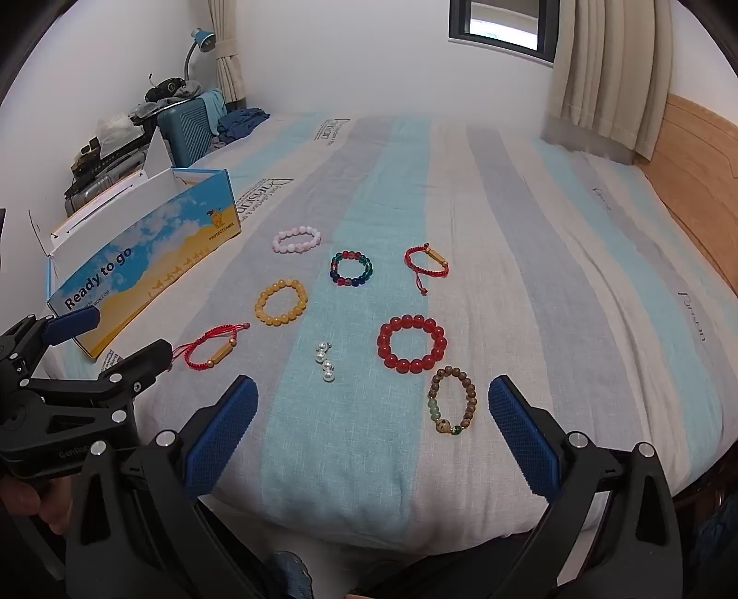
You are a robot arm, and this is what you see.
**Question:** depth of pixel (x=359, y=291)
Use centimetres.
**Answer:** 35.7 cm.

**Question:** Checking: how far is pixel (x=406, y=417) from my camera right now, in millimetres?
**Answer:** 246 mm.

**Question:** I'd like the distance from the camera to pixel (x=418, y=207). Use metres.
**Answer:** 0.538 m.

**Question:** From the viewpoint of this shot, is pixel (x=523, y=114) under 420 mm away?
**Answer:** No.

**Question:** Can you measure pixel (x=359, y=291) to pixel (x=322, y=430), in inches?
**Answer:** 7.1 in.

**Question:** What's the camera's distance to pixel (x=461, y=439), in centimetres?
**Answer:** 22.8 cm.

